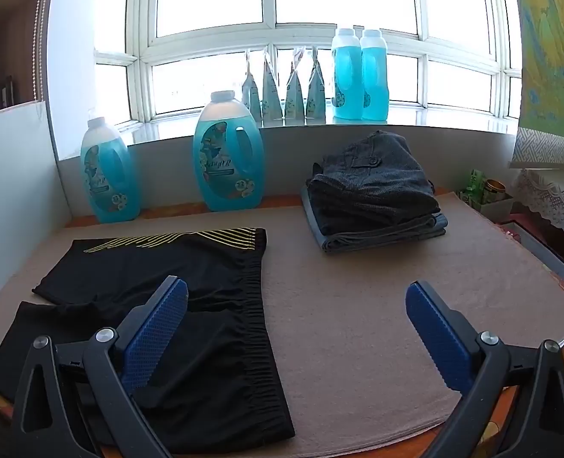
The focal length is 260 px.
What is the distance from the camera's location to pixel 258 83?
70.6 centimetres

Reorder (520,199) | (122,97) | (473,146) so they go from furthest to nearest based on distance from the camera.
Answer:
(122,97) > (520,199) > (473,146)

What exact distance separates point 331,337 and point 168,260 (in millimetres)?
308

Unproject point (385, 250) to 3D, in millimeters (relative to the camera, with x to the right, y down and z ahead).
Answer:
(183, 41, 445)

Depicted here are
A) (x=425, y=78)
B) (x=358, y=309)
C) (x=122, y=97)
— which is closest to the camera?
(x=358, y=309)

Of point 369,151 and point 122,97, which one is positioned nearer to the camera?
point 369,151

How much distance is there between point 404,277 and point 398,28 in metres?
1.486

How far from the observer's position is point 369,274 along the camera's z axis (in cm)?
39.3

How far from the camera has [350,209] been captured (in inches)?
16.83

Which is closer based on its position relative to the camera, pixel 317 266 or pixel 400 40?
pixel 317 266

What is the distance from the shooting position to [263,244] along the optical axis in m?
0.462

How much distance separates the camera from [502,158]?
661 millimetres

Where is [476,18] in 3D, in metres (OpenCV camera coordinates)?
(1.294, -1.371, 0.955)

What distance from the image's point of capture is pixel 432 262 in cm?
40.0

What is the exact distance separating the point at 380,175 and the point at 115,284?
50.6 centimetres

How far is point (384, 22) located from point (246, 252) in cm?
149.1

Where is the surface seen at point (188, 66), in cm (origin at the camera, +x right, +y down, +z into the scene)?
(-51.6, -85.5, 115.6)

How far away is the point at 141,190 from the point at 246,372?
601mm

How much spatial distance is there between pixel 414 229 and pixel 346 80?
47.1 centimetres

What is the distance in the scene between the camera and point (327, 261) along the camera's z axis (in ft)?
1.415

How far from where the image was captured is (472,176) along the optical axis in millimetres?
645

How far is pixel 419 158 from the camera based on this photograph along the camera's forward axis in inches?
26.12

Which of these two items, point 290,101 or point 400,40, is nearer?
point 290,101
